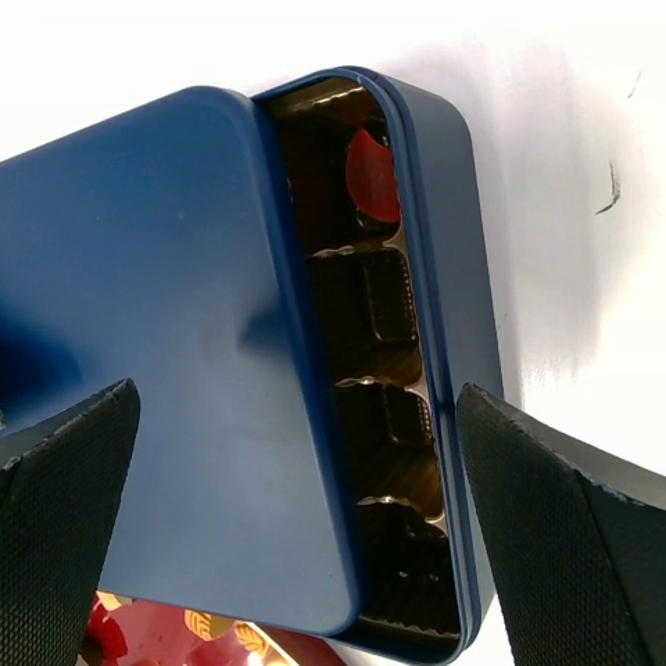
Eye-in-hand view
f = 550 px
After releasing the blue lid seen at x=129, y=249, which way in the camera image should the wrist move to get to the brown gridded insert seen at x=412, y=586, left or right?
Right

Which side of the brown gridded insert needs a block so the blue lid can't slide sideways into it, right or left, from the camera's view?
Left

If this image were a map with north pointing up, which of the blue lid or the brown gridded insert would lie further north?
The blue lid

